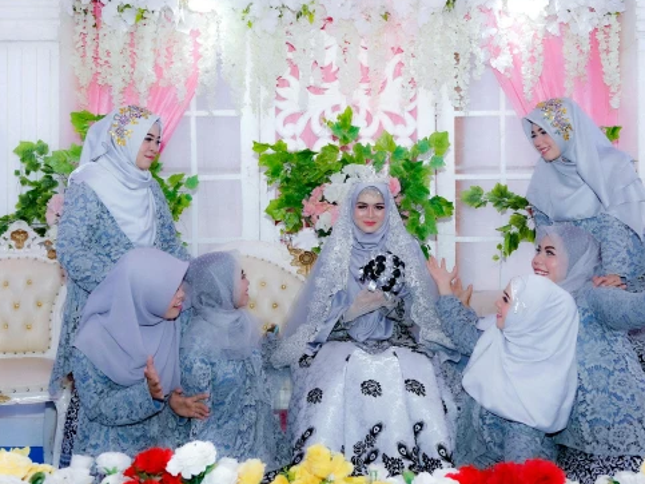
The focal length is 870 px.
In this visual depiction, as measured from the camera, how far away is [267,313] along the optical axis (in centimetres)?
507

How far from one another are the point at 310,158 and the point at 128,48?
1603 millimetres

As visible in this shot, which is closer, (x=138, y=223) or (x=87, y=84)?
(x=138, y=223)

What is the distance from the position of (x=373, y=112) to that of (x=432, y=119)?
1.33ft

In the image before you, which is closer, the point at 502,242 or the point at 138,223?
the point at 138,223

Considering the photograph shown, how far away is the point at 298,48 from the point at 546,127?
6.82 feet

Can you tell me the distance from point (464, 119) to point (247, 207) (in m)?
1.63

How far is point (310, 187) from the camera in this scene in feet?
16.8

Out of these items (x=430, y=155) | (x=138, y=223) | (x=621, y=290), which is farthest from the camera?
(x=430, y=155)

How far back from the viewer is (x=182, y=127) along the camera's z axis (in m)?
6.03

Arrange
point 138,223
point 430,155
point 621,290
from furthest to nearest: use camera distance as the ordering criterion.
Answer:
point 430,155
point 138,223
point 621,290

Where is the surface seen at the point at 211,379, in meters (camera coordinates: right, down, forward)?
(-0.46, 0.57, 3.67)

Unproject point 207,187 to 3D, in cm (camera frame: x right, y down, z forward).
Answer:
(-79, -37, 598)

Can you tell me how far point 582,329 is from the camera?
3455mm

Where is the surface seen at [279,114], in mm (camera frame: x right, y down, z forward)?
(-292, -875, 5957)

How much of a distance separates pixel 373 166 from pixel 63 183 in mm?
1855

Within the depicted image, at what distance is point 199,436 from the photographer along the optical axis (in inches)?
141

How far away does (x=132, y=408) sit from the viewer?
349 centimetres

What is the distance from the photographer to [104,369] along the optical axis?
348 cm

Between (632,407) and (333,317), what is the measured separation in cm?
147

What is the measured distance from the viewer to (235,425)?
365cm

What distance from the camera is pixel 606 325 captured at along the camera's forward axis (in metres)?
3.45

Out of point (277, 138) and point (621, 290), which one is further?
point (277, 138)
